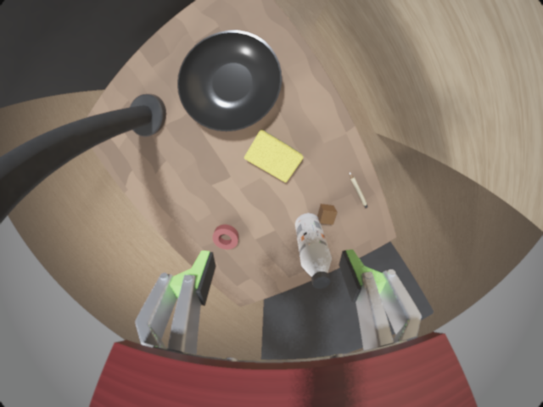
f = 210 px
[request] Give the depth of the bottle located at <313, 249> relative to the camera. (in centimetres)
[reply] Around 35.3 centimetres
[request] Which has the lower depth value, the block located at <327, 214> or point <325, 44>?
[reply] The block located at <327, 214>
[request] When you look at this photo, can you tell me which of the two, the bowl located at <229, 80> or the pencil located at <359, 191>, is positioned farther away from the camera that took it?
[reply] The pencil
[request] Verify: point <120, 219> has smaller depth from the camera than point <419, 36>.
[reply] No
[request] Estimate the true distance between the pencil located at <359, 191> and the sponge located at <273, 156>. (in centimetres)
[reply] Around 20.2 centimetres
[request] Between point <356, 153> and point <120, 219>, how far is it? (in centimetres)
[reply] Around 180.7 centimetres
